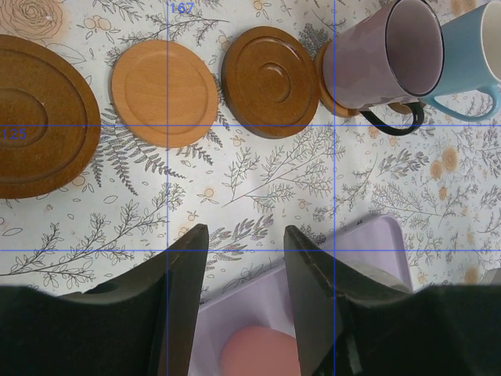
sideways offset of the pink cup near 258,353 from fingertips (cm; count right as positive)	0.9
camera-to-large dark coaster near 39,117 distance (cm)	21.2
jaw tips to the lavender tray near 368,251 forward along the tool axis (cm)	10.3
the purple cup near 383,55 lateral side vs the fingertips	right
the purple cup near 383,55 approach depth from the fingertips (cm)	17.3
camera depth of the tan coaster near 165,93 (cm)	25.5
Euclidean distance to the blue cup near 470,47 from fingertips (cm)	31.6
